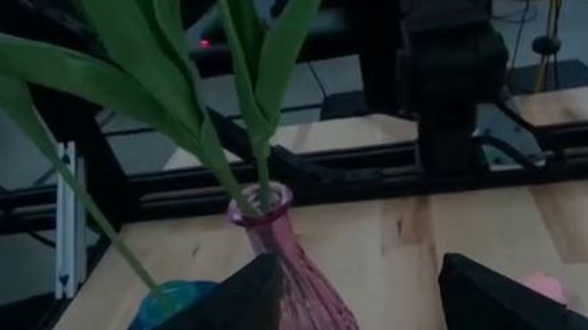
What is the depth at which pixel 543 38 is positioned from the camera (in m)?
1.020

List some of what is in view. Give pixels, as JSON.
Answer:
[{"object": "purple glass vase", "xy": [317, 323]}]

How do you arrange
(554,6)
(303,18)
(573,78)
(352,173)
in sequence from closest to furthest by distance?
(303,18) < (352,173) < (554,6) < (573,78)

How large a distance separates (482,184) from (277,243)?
25.6 cm

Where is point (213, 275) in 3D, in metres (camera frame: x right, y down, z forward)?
(-0.072, 0.100, 0.399)

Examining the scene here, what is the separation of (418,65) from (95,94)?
0.261 metres

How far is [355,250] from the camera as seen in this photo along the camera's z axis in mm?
381

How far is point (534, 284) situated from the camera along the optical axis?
0.278 m

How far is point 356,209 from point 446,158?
0.098 m

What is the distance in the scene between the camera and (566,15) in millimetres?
2910

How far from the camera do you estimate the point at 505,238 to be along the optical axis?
1.140 feet

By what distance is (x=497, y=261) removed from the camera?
0.331 m

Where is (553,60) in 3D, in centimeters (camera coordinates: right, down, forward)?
(63.2, -25.5, 104.8)

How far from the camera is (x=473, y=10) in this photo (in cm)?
35.5

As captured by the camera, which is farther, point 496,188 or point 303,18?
point 496,188

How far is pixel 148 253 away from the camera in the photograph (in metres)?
0.450

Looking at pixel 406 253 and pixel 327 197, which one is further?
pixel 327 197

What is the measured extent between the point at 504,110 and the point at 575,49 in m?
2.559
